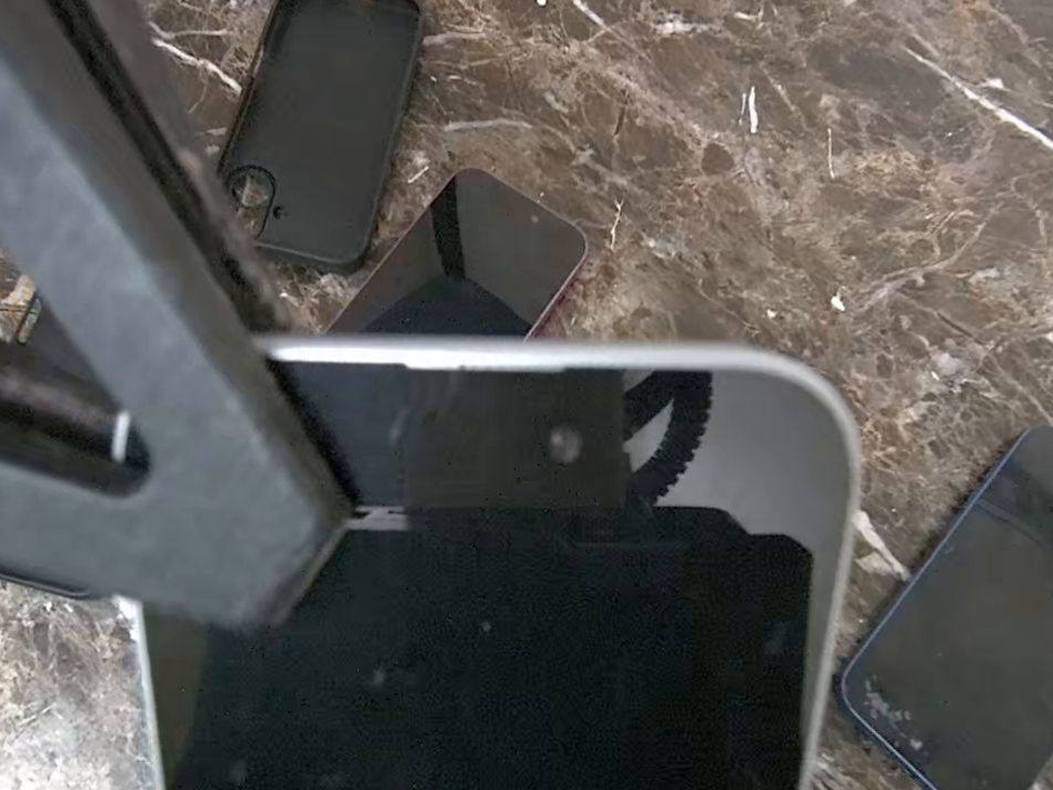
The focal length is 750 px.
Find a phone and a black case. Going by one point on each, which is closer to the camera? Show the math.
Phone: at (979, 669), depth ≈ 27.7 cm
Black case: at (319, 113), depth ≈ 35.0 cm
Depths: 27.7 < 35.0
Closer to the camera: phone
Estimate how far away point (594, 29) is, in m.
0.37
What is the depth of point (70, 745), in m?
0.27
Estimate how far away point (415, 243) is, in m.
0.32
